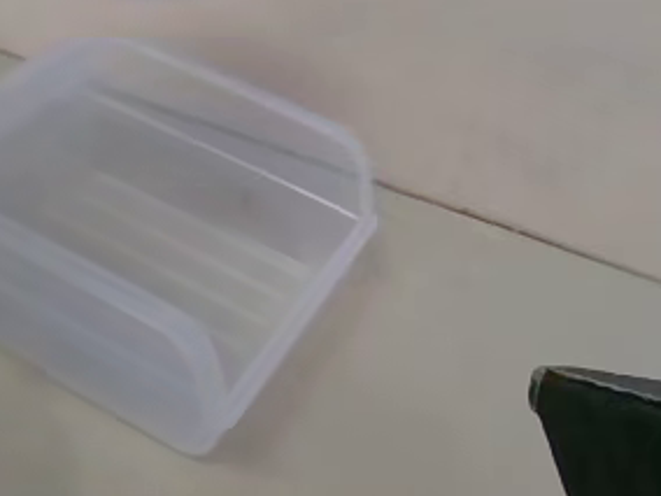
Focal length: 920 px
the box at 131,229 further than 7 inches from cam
Yes.
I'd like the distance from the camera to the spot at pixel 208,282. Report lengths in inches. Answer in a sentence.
The spot at pixel 208,282 has a depth from the camera of 10.4 inches.
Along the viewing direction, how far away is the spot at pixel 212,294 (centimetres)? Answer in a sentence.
The z-distance from the camera to the spot at pixel 212,294 is 26.1 centimetres.
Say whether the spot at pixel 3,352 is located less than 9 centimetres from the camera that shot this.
No.
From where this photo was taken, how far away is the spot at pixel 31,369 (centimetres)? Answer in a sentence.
From the lens, the spot at pixel 31,369 is about 22.3 centimetres away.
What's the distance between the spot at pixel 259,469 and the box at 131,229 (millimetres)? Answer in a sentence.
A straight line from the spot at pixel 259,469 to the box at 131,229 would be 91 millimetres long.
